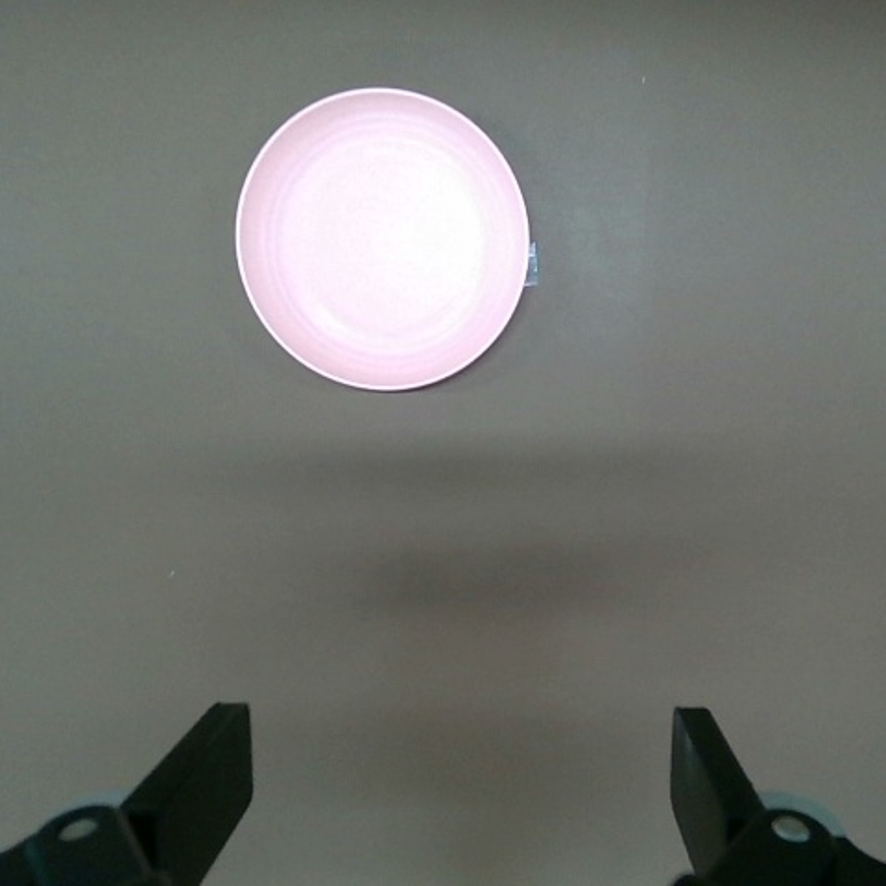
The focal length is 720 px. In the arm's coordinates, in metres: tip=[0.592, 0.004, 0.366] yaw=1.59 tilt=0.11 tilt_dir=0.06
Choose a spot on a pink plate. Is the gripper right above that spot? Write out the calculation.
Pink plate: at (383, 222)
Going straight down, the gripper lands at: (493, 436)
Error right in the picture ~ -0.074 m
Error up in the picture ~ 0.153 m
Picture right, in the arm's axes = (cos(yaw), sin(yaw)) = (cos(1.59), sin(1.59)) = (-0.019, 1.000)
Picture up, in the arm's axes = (-sin(yaw), cos(yaw)) = (-1.000, -0.019)
Move = error right * picture right + error up * picture up = -0.074 * (-0.019, 1.000) + 0.153 * (-1.000, -0.019) = (-0.152, -0.077) m
Goal = tip + move = (0.592, 0.004) + (-0.152, -0.077) = (0.440, -0.073) m
Distance to move = sqrt((-0.152)**2 + (-0.077)**2) = 0.170 m
Lined up (within 0.02 m)? 0.170 >= 0.02, so no
